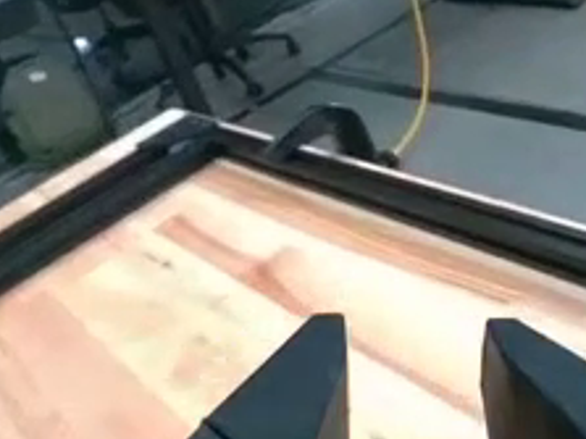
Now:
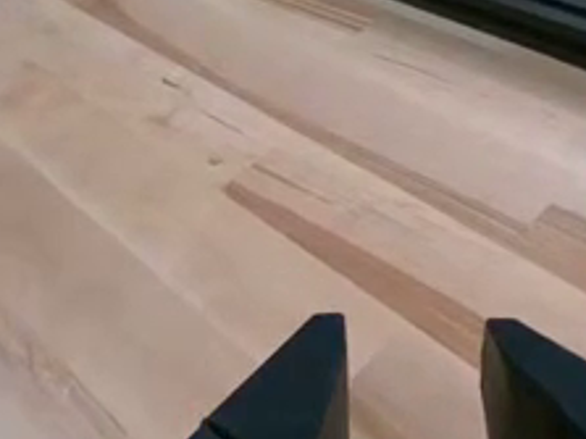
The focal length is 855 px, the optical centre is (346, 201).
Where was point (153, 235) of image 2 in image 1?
out of view
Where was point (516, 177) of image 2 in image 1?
out of view
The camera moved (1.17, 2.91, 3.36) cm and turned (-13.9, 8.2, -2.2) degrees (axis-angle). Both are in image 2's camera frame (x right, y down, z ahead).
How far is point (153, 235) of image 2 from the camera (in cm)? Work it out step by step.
In image 1: out of view, so can't triangulate
Estimated depth ≈ 34.6 cm
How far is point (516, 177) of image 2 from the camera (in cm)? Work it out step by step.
In image 1: out of view, so can't triangulate
Estimated depth ≈ 32.5 cm
